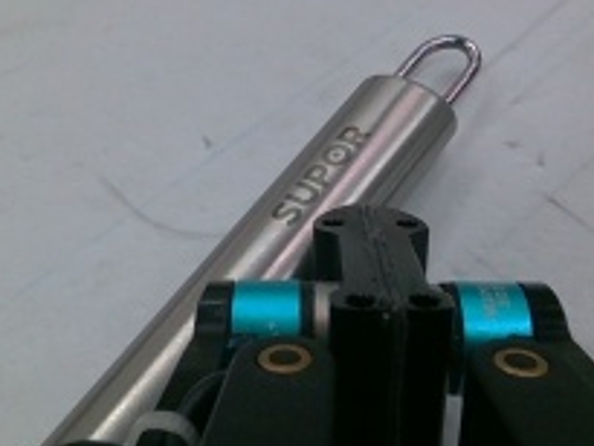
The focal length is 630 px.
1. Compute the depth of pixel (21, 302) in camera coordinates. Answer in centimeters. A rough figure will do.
13 cm.
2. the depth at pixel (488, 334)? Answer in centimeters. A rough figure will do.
7 cm.
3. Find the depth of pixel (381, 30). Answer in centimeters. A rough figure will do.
16 cm.
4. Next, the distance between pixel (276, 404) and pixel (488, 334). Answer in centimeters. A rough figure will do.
3 cm.
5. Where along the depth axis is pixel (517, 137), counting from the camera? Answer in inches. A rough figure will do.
5 in.
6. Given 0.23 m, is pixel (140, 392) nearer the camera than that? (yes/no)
Yes.
